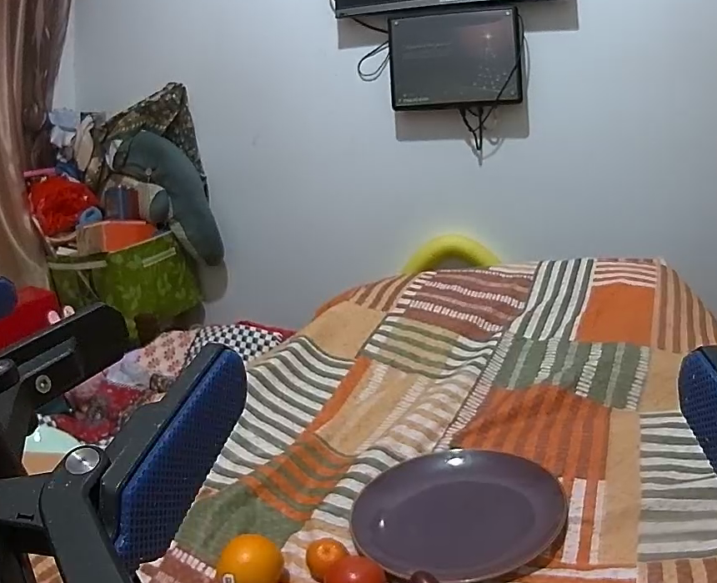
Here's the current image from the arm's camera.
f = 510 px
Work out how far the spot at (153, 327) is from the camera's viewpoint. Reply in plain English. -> 1.36m from the camera.
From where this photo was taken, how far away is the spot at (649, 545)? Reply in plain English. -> Roughly 0.36m from the viewpoint.
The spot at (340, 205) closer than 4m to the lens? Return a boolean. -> True
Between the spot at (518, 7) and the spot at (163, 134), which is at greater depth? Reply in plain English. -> The spot at (163, 134).
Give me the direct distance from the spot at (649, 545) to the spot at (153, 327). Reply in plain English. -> 1.29m or so.
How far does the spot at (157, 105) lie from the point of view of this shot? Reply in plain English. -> That's 1.72m.
